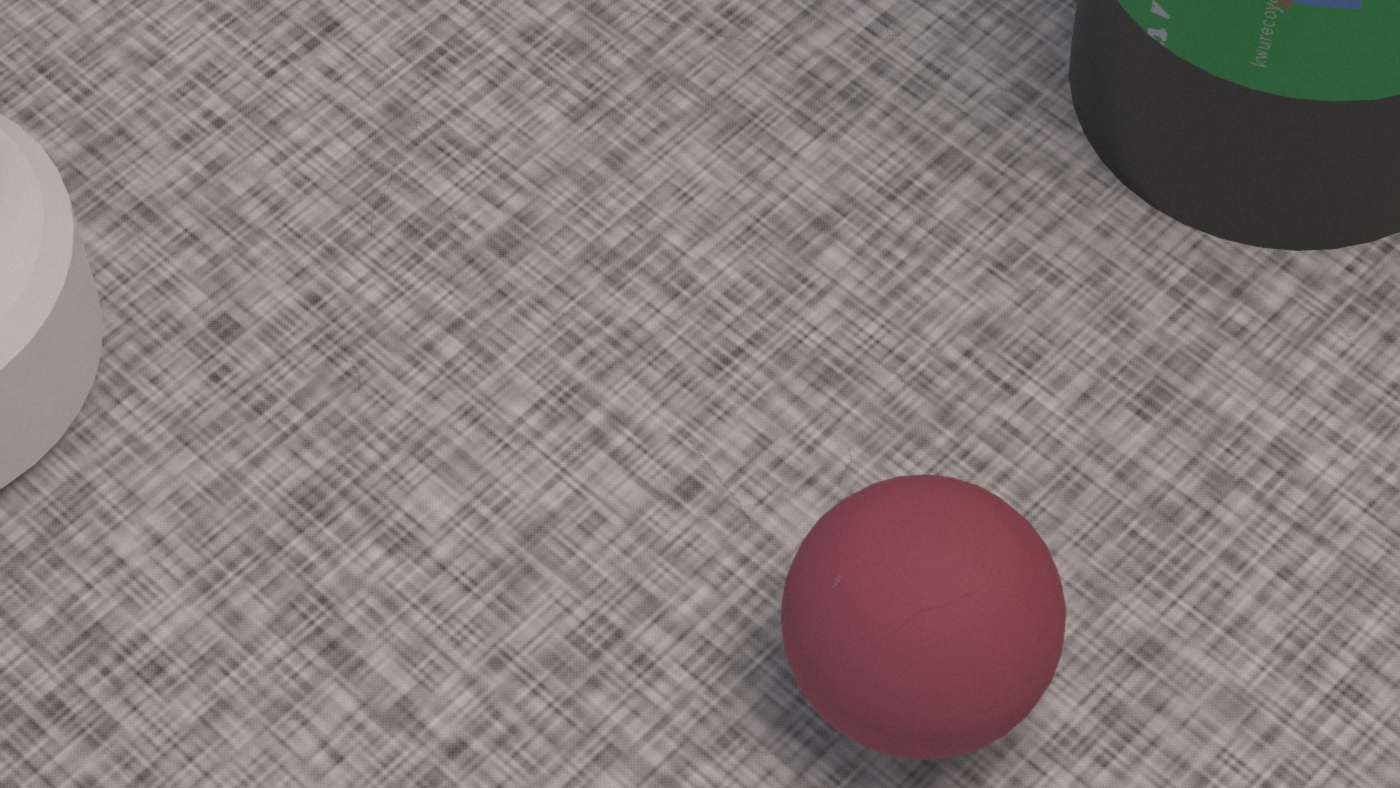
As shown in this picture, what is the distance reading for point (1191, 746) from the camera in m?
0.47

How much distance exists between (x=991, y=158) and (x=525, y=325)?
88 millimetres

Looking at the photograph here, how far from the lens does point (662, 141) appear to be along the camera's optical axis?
543 millimetres

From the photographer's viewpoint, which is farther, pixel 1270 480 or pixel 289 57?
pixel 289 57

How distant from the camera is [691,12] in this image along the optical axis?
560 millimetres

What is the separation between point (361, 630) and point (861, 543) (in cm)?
8.8

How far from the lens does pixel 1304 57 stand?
48.7 cm

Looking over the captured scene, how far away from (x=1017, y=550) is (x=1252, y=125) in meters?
0.10

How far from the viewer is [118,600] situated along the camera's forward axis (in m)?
0.49

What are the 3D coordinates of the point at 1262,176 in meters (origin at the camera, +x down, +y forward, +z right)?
(-0.036, 0.513, 0.094)

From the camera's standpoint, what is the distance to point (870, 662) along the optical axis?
1.458 ft

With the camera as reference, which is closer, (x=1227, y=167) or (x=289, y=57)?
(x=1227, y=167)

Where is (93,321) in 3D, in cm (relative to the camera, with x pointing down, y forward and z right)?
(-1.2, 50.8, -10.0)

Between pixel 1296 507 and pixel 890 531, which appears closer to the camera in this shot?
pixel 890 531

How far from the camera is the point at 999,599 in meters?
0.44

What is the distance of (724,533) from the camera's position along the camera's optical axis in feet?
1.63

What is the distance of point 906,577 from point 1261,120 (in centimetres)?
11.1
